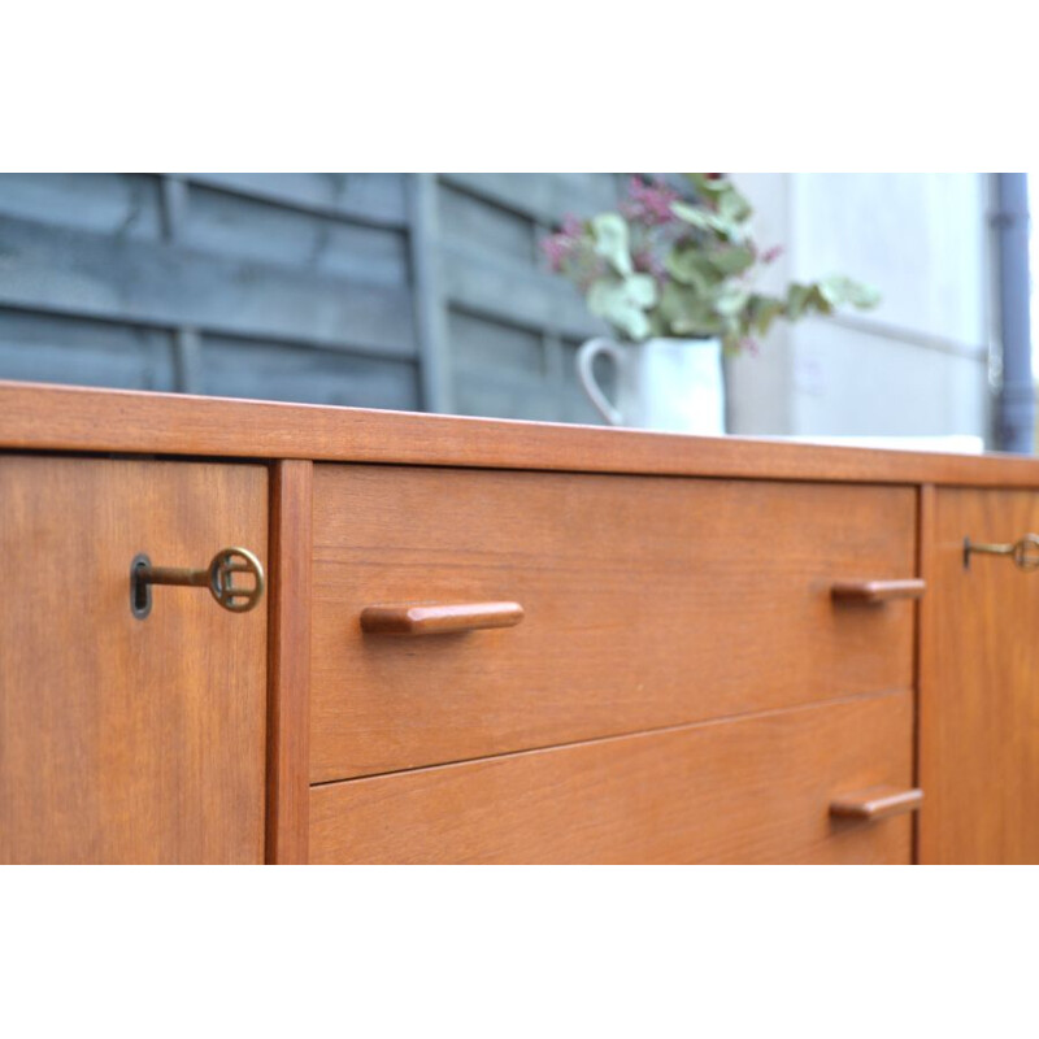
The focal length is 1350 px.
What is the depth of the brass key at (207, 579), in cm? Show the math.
Endpoints: (129, 585), (266, 579)
Actual size: about 6.3 cm
Size in pixels = sqrt((266 - 129)^2 + (585 - 579)^2) = 137 px
Distance from the camera = focal length * actual size / size in pixels = 1350 * 6.3 / 137 = 62.1 cm
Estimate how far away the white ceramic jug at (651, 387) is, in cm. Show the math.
Endpoints: (579, 380), (724, 380)
Actual size: about 14.0 cm
Size in pixels = 724 - 579 = 145 px
Distance from the camera = focal length * actual size / size in pixels = 1350 * 14.0 / 145 = 130.3 cm
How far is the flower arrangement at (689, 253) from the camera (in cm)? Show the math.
Endpoints: (544, 245), (877, 302)
Actual size: about 34.1 cm
Size in pixels = sqrt((877 - 544)^2 + (302 - 245)^2) = 338 px
Distance from the camera = focal length * actual size / size in pixels = 1350 * 34.1 / 338 = 136.2 cm
